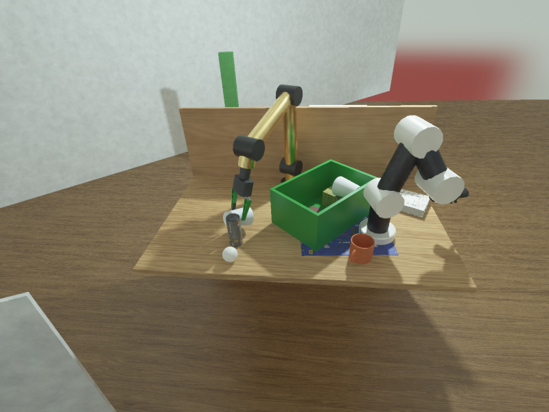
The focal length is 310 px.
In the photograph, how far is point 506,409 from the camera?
1.330 m

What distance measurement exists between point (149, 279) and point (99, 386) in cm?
68.5

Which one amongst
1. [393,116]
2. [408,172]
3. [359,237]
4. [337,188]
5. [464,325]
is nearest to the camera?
[408,172]

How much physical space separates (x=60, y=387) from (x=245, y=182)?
0.887 meters

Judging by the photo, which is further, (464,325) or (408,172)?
(464,325)

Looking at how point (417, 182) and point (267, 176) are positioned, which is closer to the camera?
point (417, 182)

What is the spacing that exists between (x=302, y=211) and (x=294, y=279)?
0.819 feet

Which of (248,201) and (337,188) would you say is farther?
(337,188)

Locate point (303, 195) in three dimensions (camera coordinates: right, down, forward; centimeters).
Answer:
(13.3, -4.8, 139.2)

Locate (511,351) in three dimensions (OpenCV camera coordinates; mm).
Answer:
(1195, 732, 1542)

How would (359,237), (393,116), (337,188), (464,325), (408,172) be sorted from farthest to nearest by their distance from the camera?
(464,325)
(393,116)
(337,188)
(359,237)
(408,172)

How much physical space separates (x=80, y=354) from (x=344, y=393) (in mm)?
1369

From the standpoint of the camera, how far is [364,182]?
1330 mm

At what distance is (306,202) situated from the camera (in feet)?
4.695

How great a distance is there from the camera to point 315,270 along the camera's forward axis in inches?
43.13

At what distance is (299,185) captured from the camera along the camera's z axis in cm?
134.3

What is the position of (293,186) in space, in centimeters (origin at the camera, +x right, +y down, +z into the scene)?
(8.1, -8.4, 131.6)

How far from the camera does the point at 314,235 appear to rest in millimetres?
1138

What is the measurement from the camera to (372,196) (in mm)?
1116

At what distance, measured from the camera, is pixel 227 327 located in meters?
1.717

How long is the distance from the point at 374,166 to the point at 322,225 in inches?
24.88

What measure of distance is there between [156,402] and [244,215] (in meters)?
0.985

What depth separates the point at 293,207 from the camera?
3.834 feet
